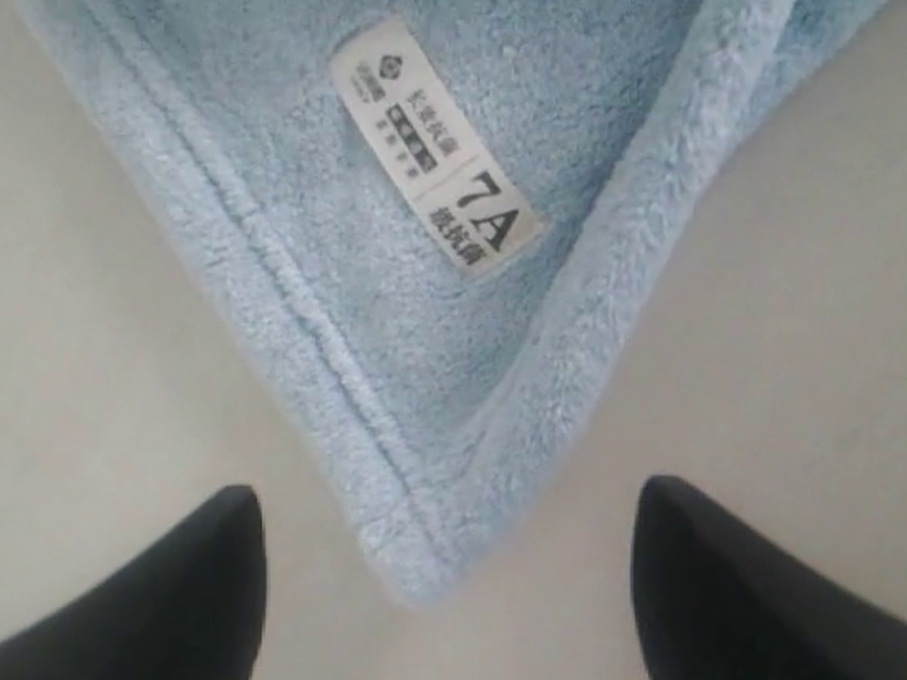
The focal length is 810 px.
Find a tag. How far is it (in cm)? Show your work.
Pixel: (426, 145)
Endpoints: (355, 39), (507, 259)
Apparent size = sqrt((507 - 355)^2 + (259 - 39)^2) = 267 px
Physical size ≈ 5.9 cm
Distance = focal length * physical size / apparent size = 810 * 5.9 / 267 = 17.9 cm
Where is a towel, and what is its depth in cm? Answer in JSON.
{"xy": [426, 199], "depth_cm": 17.8}
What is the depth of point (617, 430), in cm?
17.3
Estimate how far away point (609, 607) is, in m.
0.17
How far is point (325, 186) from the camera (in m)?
0.18
